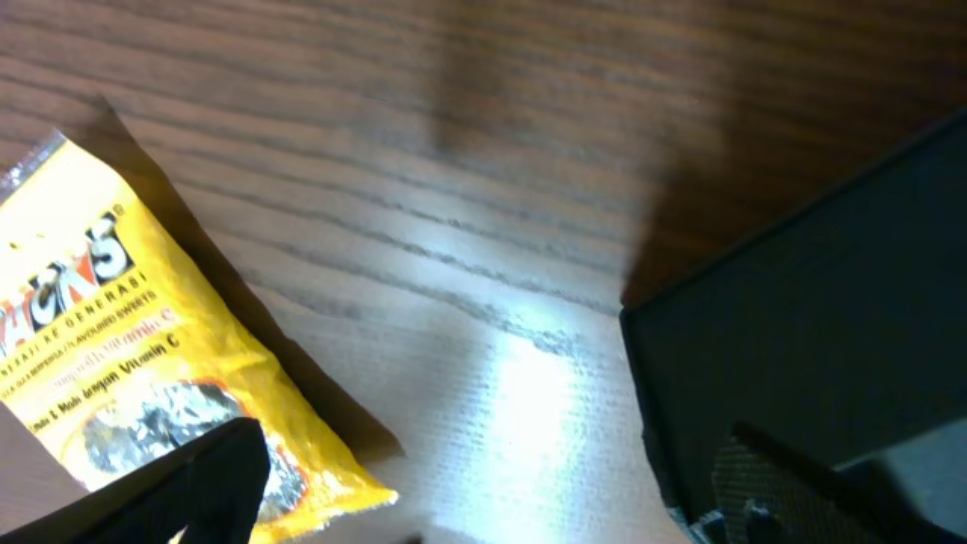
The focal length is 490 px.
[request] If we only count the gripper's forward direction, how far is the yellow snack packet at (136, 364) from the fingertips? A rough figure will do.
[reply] approx. 66 mm
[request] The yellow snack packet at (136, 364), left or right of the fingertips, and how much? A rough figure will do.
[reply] 121 mm left
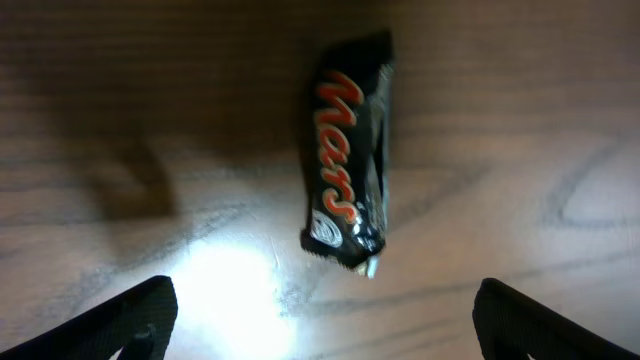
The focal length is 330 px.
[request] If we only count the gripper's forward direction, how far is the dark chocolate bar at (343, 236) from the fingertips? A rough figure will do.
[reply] approx. 22 mm
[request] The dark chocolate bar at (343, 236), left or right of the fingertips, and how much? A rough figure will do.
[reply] 8 mm right
